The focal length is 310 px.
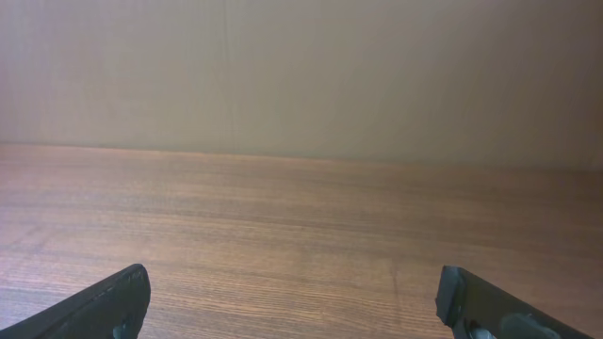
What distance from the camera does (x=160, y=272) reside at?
0.349m

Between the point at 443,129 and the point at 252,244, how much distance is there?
43.9 centimetres

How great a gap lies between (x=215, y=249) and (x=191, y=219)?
81 millimetres

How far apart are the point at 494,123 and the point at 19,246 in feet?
2.578

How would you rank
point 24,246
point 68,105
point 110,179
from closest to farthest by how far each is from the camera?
point 24,246
point 110,179
point 68,105

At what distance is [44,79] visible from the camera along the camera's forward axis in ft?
2.116

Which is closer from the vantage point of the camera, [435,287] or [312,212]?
[435,287]

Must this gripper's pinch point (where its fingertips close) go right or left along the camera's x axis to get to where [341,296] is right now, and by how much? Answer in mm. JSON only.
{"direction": "right", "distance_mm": 46}

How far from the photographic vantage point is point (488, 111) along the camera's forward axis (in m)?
0.578

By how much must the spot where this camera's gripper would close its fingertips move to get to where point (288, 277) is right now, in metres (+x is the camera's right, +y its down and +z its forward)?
(-0.010, 0.087, 0.249)

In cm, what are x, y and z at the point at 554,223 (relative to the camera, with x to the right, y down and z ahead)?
(37.0, 7.9, 43.6)

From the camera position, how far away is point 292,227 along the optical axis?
427 millimetres

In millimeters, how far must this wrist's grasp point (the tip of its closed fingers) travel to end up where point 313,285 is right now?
256

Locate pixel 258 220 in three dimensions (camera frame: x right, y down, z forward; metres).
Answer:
(-0.057, 0.075, 0.441)

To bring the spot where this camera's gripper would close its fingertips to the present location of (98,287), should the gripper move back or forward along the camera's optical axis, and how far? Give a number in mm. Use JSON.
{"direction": "back", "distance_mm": 21}

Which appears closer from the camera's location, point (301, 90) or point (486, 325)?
point (486, 325)

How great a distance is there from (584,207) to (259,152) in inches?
22.61

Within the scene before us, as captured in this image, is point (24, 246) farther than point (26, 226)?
No

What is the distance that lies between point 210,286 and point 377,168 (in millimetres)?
389

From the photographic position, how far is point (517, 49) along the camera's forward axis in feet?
1.733

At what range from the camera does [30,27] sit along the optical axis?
23.66 inches

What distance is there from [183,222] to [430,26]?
519 millimetres

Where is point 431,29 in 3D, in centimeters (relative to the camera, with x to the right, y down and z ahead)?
(23.4, -24.3, 53.0)

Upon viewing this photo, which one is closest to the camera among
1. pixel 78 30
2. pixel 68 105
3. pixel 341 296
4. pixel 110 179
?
pixel 341 296

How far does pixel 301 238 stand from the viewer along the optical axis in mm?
406

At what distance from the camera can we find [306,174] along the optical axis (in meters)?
0.573

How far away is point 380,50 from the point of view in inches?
21.77
